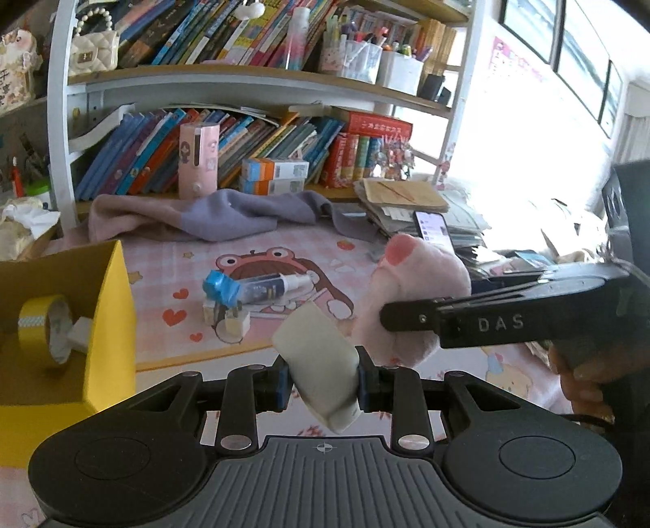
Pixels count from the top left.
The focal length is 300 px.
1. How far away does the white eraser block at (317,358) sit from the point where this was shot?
I'd say 12.0 centimeters.
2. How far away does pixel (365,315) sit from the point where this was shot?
I'd say 19.9 centimeters.
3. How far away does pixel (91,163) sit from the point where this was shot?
I'd say 48.2 centimeters.
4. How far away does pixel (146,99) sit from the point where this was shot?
I'd say 57.1 centimeters.
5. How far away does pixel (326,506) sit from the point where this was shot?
I'd say 4.3 centimeters.
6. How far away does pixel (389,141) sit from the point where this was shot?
I'd say 71.3 centimeters.
